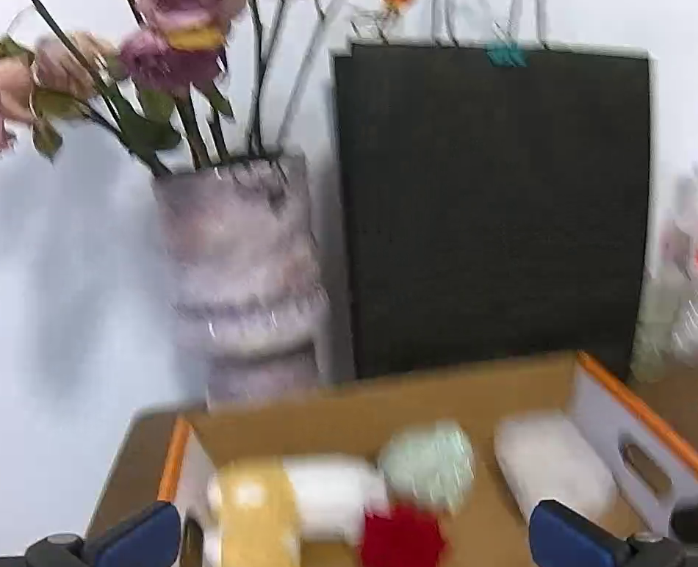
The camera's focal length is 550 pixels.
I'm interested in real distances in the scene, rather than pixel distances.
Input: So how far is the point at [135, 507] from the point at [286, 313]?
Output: About 20 centimeters.
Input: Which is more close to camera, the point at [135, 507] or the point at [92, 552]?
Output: The point at [92, 552].
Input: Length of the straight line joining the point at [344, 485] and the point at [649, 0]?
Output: About 54 centimeters.
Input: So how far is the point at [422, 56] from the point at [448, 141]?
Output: About 7 centimeters.
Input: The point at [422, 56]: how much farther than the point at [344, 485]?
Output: About 5 centimeters.
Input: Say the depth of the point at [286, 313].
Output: About 41 centimeters.
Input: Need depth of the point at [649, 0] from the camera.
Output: About 45 centimeters.
